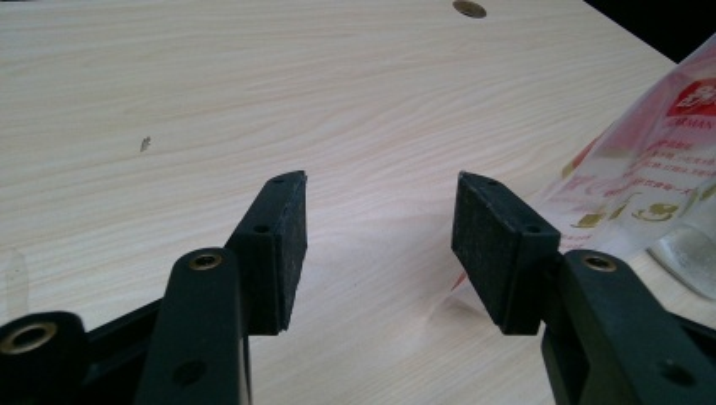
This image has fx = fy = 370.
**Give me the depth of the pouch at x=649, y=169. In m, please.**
about 0.131m

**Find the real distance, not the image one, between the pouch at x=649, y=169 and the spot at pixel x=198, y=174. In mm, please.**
about 259mm

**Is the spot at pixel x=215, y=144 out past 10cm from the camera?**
yes

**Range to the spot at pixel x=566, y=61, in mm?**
about 470mm

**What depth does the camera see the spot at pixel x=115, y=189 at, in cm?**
about 24.7cm

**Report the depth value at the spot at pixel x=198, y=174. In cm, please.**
about 26.6cm

